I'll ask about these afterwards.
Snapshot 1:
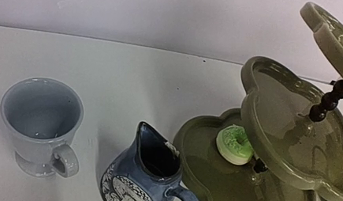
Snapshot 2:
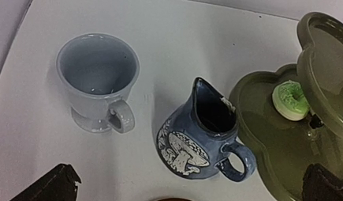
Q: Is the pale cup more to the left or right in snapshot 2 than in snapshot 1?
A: Right
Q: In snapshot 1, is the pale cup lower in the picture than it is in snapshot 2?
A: Yes
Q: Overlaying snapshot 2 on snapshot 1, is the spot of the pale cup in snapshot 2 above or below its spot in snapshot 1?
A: Above
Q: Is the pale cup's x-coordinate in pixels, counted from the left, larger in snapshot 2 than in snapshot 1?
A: Yes
